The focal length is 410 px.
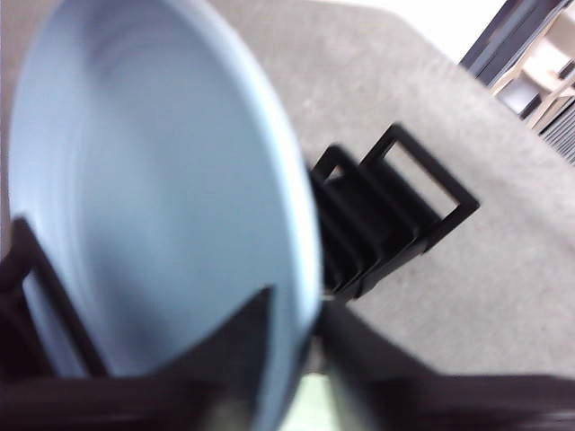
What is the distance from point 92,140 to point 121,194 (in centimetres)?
3.9

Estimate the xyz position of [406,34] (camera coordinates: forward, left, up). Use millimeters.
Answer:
(902, -247, 400)

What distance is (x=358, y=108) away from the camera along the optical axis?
0.58 meters

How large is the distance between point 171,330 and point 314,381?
0.12 meters

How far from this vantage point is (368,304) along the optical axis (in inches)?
13.99

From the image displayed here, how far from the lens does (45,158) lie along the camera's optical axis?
0.749 ft

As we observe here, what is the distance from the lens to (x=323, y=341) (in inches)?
4.44

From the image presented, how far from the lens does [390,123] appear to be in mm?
593

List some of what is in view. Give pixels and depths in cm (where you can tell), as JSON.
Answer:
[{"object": "blue plate", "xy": [154, 197], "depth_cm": 20.0}, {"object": "rack", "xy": [405, 206]}]

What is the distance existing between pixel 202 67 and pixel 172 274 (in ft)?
0.32

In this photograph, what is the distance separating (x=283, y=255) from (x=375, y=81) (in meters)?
0.58

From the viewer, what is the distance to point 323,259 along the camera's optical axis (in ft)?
0.94

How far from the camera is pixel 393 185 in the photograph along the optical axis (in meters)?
0.43

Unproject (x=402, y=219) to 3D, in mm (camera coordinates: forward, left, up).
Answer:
(328, -87, -3)

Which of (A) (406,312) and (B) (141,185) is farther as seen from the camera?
(A) (406,312)

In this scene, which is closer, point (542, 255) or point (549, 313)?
point (549, 313)

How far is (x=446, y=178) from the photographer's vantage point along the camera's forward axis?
40.3 cm

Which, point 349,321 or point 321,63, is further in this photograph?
point 321,63
